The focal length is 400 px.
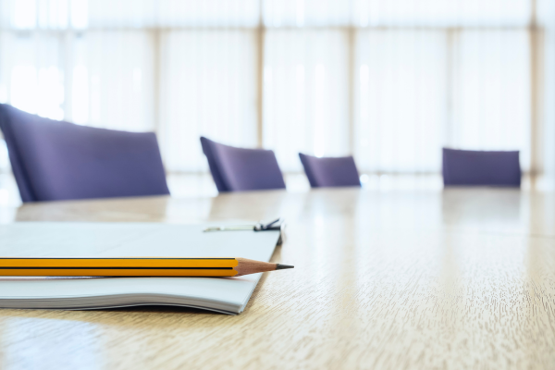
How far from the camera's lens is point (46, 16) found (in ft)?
11.6

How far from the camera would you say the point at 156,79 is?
11.7ft

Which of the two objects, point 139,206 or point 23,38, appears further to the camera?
point 23,38

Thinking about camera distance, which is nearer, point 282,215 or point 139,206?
point 282,215

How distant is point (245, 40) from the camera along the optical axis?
3549mm

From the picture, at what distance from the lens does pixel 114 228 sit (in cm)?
34

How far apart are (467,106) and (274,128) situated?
1724 millimetres

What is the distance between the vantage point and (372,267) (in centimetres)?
23

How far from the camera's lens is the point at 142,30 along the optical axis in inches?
140

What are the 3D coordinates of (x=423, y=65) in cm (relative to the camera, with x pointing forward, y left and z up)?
(353, -129, 106)

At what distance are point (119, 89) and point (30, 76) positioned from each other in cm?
78

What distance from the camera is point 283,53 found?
3.54 m

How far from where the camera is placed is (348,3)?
353 cm

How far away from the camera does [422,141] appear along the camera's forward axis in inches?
139

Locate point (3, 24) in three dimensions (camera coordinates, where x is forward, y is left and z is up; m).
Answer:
(3.54, 2.44, 1.43)

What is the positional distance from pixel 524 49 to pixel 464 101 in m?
0.70

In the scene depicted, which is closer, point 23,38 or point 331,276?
point 331,276

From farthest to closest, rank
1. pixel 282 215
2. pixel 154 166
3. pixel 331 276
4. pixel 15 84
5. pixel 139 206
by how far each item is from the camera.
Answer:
pixel 15 84 > pixel 154 166 > pixel 139 206 > pixel 282 215 > pixel 331 276

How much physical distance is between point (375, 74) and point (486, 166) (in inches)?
61.7

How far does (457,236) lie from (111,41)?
3.81m

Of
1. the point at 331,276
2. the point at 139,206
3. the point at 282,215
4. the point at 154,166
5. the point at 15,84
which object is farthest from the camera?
the point at 15,84

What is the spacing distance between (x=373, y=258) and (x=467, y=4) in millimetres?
4005

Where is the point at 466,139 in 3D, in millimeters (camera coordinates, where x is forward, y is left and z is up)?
(3541, -1685, 408)
